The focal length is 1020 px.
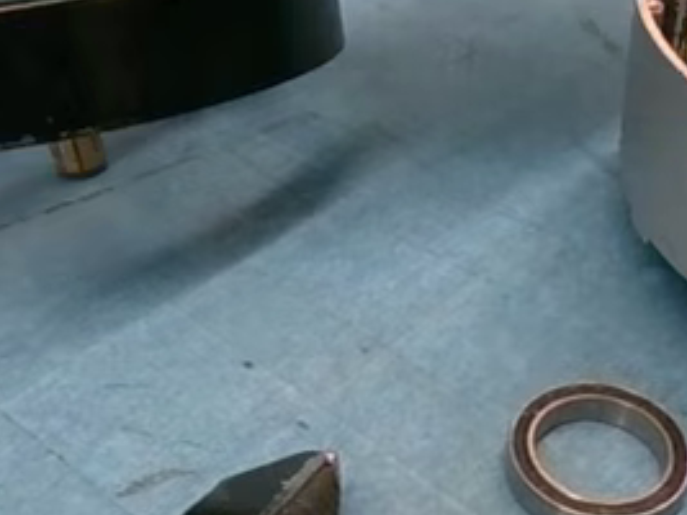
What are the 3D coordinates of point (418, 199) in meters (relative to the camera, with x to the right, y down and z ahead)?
(0.011, -0.008, 0.152)

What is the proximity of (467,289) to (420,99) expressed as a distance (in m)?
0.050

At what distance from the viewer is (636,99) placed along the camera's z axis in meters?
0.125

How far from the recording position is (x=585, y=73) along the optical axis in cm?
18.0

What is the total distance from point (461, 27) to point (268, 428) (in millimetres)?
104

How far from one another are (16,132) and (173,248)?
0.033 meters

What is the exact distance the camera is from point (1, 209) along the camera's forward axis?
0.157m

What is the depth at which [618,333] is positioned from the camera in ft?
0.414

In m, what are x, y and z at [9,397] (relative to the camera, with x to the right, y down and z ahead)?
(-0.040, 0.017, 0.126)

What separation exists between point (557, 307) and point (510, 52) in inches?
2.78

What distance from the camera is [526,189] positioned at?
15.3cm

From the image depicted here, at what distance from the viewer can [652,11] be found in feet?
0.427

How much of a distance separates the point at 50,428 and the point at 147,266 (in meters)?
0.030

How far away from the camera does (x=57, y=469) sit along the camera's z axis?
0.381 ft

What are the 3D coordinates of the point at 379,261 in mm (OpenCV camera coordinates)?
(5, 1, 141)

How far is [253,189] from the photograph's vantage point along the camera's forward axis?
6.17 inches

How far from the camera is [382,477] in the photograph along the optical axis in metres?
0.111
